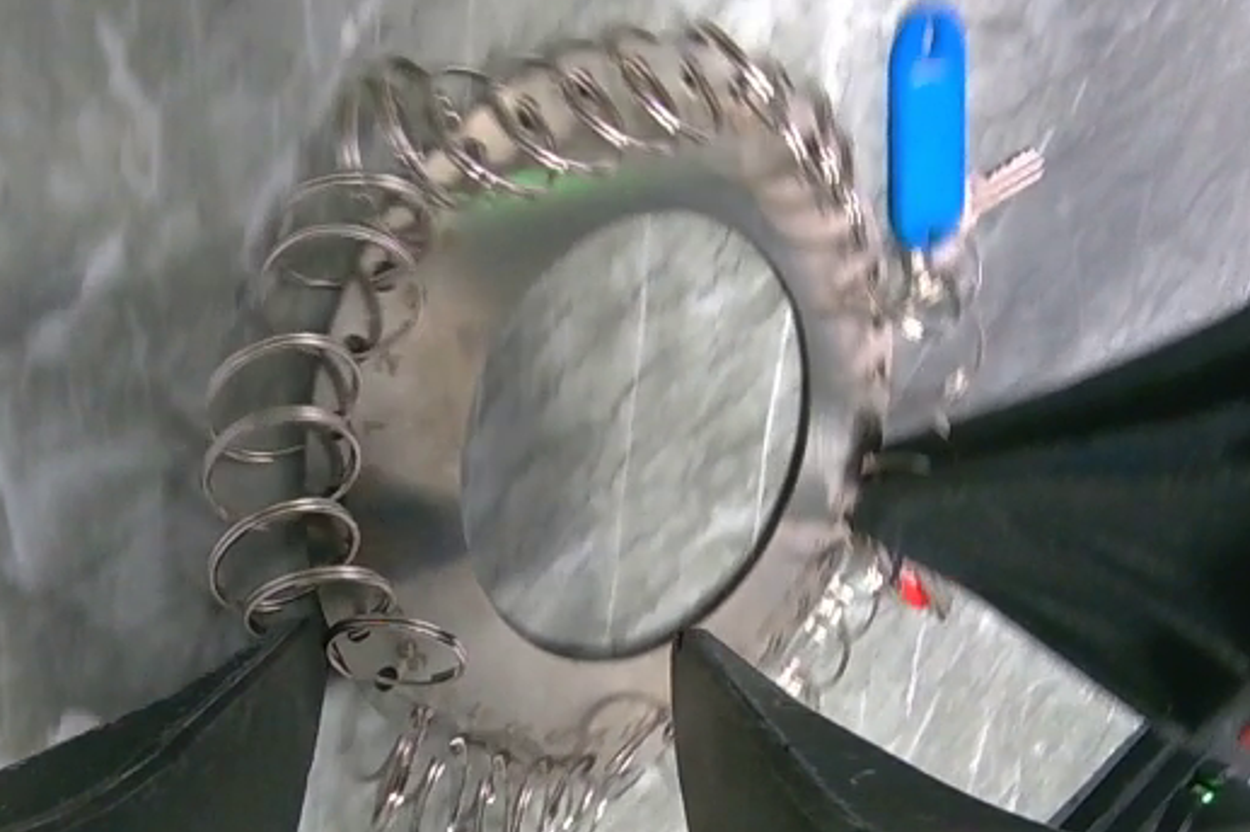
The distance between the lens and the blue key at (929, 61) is 19 cm.
